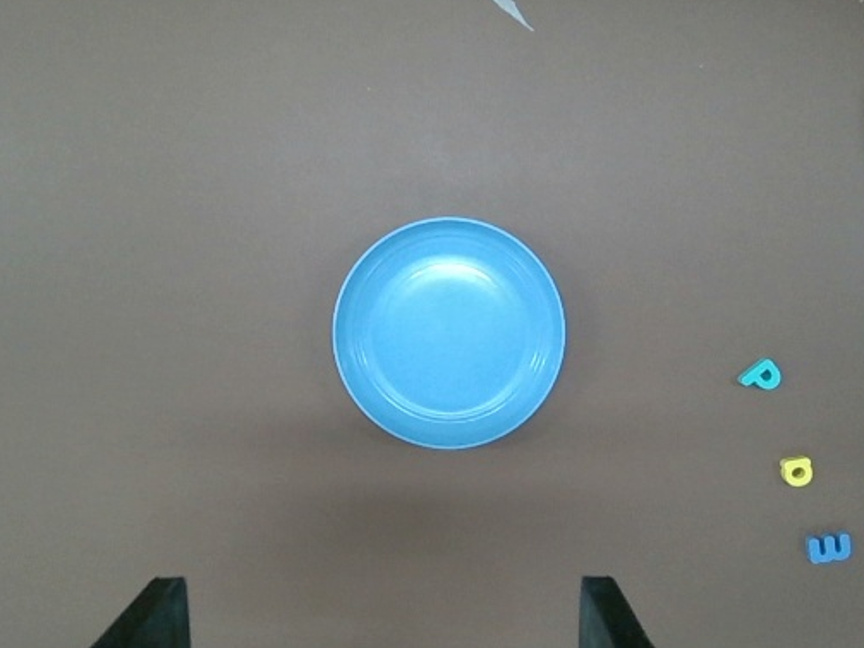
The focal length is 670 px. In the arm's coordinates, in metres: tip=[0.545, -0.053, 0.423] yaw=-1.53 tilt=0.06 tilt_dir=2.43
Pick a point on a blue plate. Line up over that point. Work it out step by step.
Blue plate: at (447, 329)
Where the gripper would land: (436, 348)
Gap right in the image ~ 0.010 m
Gap up in the image ~ 0.018 m
Image right, in the arm's axes = (cos(yaw), sin(yaw)) = (cos(-1.53), sin(-1.53)) = (0.041, -0.999)
Image up, in the arm's axes = (-sin(yaw), cos(yaw)) = (0.999, 0.041)
Move = gap right * image right + gap up * image up = 0.010 * (0.041, -0.999) + 0.018 * (0.999, 0.041) = (0.018, -0.009) m
New position = tip + move = (0.545, -0.053) + (0.018, -0.009) = (0.563, -0.062) m
Length of the move = sqrt(0.018**2 + (-0.009)**2) = 0.02012 m
Lined up to begin with (within 0.02 m)? 0.02012 >= 0.02, so no
